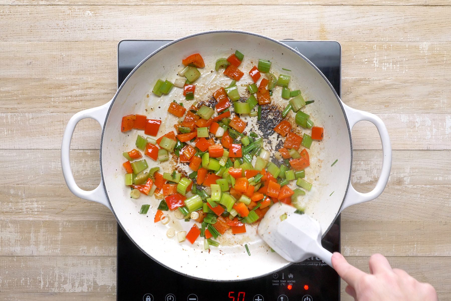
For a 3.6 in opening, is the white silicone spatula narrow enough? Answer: Yes
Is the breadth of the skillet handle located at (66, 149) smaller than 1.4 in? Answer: No
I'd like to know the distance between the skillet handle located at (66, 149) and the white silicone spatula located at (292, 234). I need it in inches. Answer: As the crow flies, the skillet handle located at (66, 149) to the white silicone spatula located at (292, 234) is 11.1 in.
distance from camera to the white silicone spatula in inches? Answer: The camera's distance to the white silicone spatula comes out to 16.6 in.
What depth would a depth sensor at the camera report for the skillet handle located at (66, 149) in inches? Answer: From the lens, the skillet handle located at (66, 149) is about 15.9 in away.
